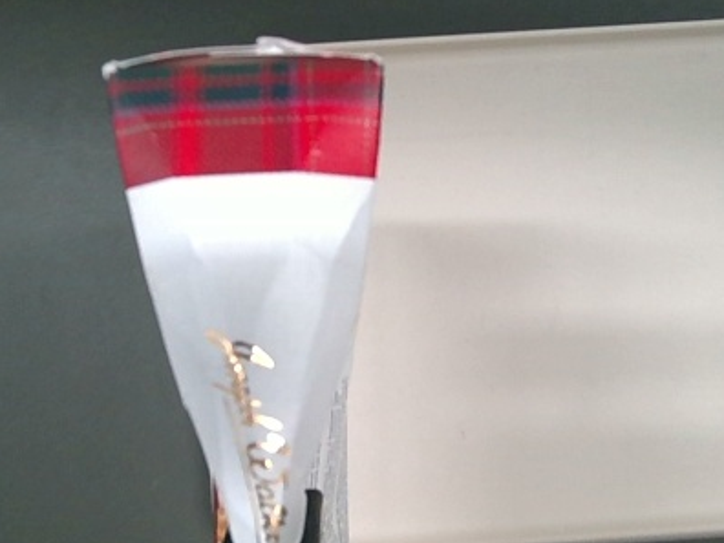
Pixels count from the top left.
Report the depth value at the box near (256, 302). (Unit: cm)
11.0 centimeters
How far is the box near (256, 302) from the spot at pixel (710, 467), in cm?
35.5 centimeters
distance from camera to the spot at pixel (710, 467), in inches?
15.1 inches
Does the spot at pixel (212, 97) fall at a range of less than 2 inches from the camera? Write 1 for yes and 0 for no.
0
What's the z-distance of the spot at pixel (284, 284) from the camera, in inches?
4.4 inches
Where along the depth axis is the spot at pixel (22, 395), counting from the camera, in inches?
14.3 inches
